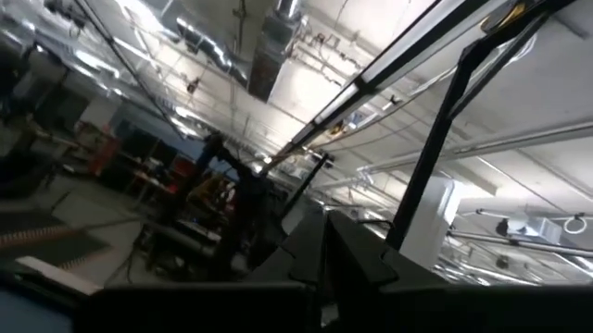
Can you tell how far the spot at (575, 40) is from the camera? 4 feet.
